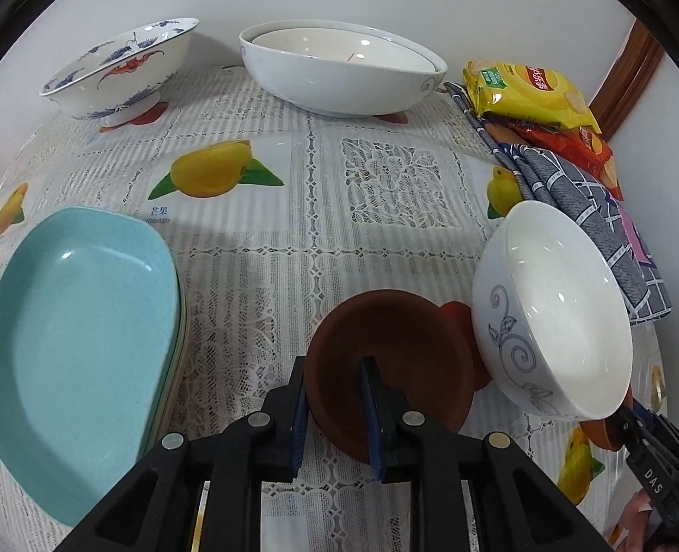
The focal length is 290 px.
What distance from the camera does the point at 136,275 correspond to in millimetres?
111

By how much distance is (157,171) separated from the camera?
6.30 inches

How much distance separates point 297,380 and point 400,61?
12.81 inches

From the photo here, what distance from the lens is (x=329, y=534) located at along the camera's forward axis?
3.50 inches

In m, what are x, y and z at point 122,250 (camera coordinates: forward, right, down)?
(0.110, -0.107, -0.014)

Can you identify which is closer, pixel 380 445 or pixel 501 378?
pixel 380 445

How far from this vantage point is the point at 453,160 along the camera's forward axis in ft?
0.716

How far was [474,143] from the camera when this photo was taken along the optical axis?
0.849ft

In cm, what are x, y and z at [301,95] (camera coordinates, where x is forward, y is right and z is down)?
(18.8, -2.9, -14.1)

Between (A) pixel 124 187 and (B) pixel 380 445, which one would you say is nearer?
(B) pixel 380 445

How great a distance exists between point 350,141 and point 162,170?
0.141 meters

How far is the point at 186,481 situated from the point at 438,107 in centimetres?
38.5

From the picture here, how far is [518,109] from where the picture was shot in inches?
9.61

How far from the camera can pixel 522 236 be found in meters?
0.134

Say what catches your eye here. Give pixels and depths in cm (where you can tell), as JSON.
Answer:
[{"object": "white bowl", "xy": [556, 303], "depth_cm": 14.7}, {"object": "blue-patterned bowl", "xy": [121, 63]}]

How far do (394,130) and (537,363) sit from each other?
22.6 cm

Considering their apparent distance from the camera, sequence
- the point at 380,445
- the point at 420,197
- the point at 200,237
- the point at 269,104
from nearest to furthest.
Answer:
the point at 380,445, the point at 200,237, the point at 420,197, the point at 269,104

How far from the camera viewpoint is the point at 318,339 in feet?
0.345
